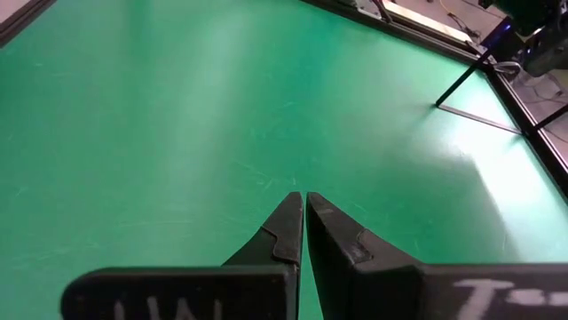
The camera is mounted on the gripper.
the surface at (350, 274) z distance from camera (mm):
60
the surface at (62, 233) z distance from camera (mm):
188
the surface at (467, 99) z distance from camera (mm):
507
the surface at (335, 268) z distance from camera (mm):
69
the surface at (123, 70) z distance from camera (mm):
285
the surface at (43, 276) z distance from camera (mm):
172
